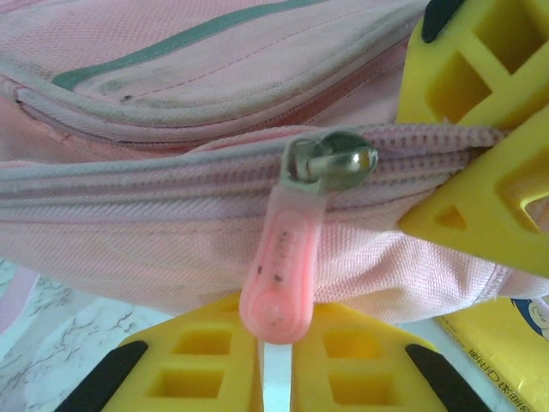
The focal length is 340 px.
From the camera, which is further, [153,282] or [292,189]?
[153,282]

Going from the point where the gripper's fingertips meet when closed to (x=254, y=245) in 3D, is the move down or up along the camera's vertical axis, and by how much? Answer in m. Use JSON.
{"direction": "up", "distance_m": 0.021}

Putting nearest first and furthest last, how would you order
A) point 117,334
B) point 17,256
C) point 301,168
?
point 301,168, point 17,256, point 117,334

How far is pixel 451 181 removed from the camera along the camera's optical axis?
0.058 meters

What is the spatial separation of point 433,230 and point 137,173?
0.056 meters

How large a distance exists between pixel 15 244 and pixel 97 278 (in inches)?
0.75

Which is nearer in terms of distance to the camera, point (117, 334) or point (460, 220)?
point (460, 220)

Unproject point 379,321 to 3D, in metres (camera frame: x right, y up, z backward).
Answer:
(0.023, -0.025, -0.072)

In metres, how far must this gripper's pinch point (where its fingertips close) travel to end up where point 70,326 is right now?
0.169

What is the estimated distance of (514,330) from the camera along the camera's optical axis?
0.205 meters

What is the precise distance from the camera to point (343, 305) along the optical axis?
0.081m

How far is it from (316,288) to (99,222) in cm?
4.6

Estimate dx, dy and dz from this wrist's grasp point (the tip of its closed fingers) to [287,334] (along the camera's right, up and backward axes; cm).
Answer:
(0.2, 0.6, 3.4)

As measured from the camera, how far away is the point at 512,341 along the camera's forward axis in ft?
0.661

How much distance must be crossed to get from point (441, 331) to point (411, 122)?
0.195m

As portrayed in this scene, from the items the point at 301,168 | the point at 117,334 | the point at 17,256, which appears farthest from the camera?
the point at 117,334

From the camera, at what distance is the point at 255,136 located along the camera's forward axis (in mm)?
63

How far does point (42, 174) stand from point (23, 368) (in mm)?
187

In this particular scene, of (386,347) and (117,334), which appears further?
(117,334)

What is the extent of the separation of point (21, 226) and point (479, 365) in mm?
240

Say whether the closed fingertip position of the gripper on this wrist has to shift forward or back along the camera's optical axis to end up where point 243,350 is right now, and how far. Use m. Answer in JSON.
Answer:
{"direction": "back", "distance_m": 0.034}

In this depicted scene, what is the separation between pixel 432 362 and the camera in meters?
0.058

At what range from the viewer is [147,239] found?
0.218ft

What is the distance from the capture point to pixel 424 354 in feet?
0.199

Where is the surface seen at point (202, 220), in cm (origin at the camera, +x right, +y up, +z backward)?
(-1.4, -0.3, -6.4)

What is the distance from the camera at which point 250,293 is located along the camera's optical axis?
0.202 feet

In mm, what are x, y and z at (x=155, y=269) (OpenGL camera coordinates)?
(-26, -14, -74)
